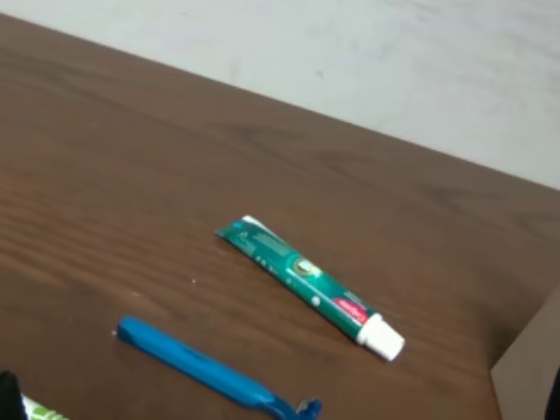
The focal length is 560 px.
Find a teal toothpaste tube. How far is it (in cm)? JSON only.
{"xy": [331, 300], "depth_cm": 34.2}
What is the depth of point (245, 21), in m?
0.570
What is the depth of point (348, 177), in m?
0.515
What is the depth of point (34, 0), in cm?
58.0
